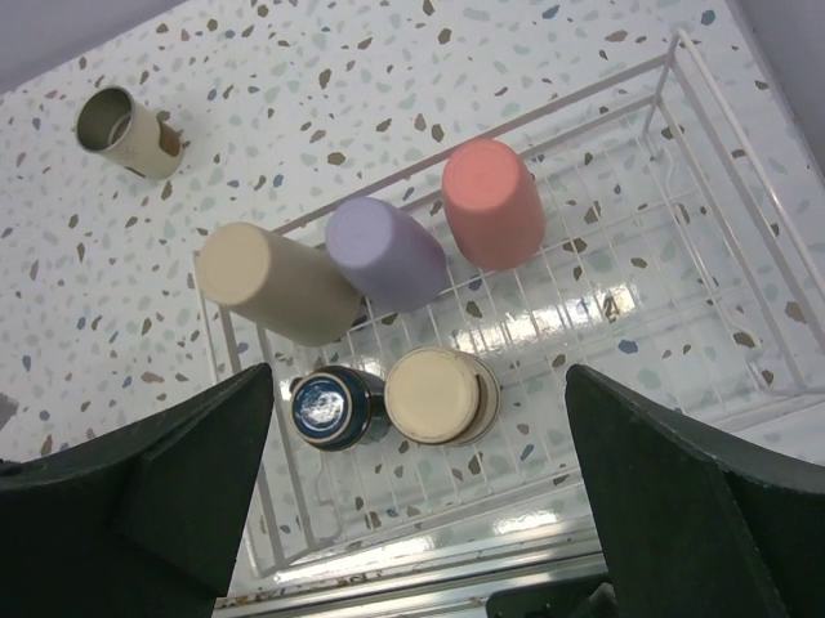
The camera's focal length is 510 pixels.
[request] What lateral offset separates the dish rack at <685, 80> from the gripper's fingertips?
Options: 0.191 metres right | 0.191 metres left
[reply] 0.191 metres right
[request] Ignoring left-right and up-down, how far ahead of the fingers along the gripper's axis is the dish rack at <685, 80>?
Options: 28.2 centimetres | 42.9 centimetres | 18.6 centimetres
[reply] 28.2 centimetres
